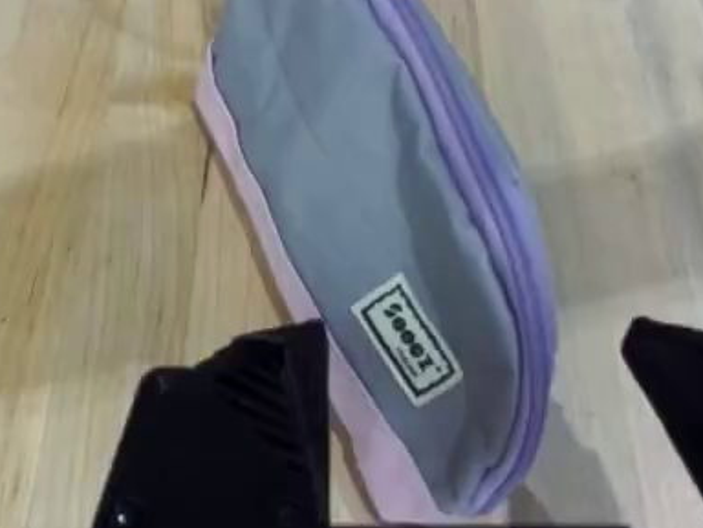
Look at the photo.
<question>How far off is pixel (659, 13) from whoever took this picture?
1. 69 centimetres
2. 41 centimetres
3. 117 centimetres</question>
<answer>2</answer>
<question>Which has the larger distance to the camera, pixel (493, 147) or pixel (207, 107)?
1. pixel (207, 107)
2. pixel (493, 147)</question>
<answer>1</answer>
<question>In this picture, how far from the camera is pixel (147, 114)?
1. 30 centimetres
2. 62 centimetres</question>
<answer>1</answer>
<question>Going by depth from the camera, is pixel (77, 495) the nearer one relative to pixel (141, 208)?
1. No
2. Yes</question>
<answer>2</answer>
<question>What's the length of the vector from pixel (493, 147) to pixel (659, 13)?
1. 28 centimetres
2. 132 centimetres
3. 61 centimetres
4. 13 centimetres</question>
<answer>1</answer>
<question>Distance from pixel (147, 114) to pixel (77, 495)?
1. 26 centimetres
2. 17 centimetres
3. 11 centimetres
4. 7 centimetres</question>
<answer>2</answer>
